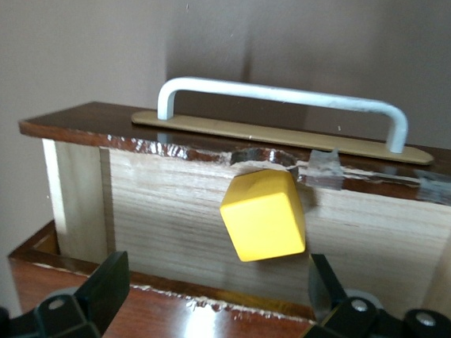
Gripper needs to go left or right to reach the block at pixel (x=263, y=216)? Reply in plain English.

The lateral correction needed for the block at pixel (x=263, y=216) is to the right.

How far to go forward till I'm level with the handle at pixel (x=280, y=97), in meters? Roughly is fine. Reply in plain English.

In the pointing direction, the distance still to close between the jaws and the handle at pixel (x=280, y=97) is 0.05m.

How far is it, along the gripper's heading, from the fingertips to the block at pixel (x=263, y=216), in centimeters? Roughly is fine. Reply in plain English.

In the gripper's forward direction, the gap from the tips to the block at pixel (x=263, y=216) measures 5cm.

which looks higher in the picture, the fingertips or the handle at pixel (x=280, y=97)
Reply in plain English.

In the picture, the handle at pixel (x=280, y=97) appears higher than the fingertips.

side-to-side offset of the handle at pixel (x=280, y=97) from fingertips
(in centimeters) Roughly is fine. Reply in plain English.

Measured sideways from the fingers, the position of the handle at pixel (x=280, y=97) is 4cm right.

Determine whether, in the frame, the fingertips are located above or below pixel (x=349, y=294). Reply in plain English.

The fingertips appear above pixel (x=349, y=294) in the frame.

